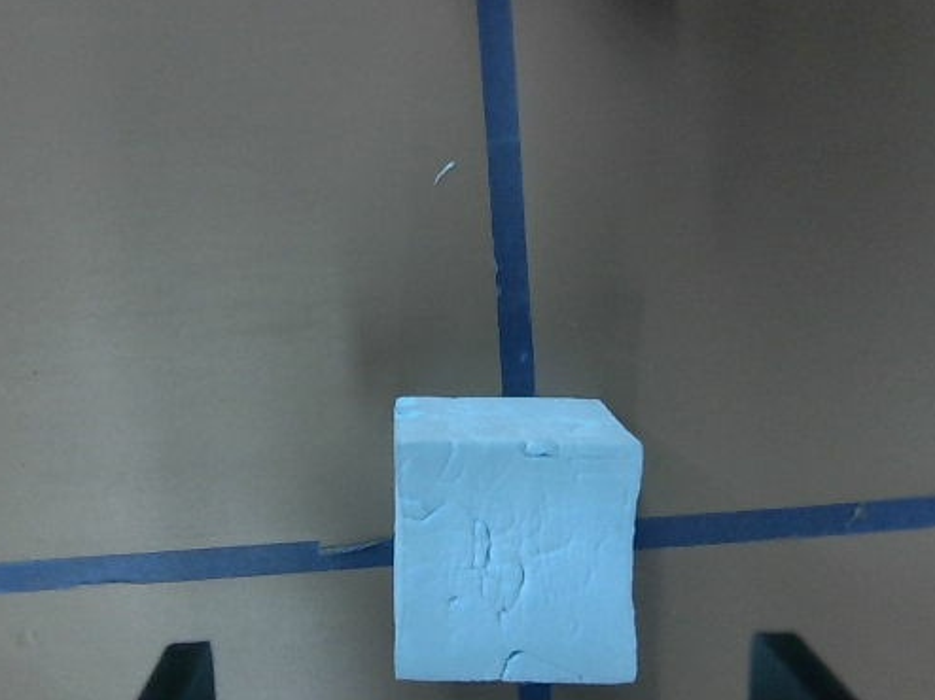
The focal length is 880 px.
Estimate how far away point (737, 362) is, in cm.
26.3
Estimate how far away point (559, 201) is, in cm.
25.7
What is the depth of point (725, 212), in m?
0.257
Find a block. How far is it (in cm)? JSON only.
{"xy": [513, 489], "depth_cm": 20.8}
